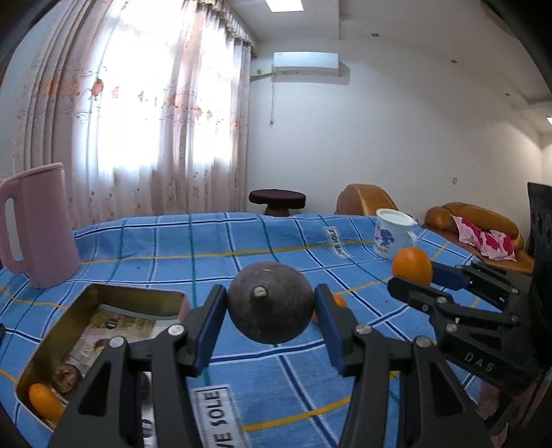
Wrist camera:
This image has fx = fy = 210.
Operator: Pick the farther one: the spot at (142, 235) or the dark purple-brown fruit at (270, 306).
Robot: the spot at (142, 235)
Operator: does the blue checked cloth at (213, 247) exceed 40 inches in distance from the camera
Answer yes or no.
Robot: no
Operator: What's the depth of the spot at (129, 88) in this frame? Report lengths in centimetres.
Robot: 77.5 centimetres
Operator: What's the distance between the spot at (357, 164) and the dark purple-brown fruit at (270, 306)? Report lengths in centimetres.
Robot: 260.0 centimetres
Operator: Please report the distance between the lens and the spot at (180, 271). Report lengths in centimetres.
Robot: 33.9 centimetres
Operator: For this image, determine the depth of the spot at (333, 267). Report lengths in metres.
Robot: 0.388 metres
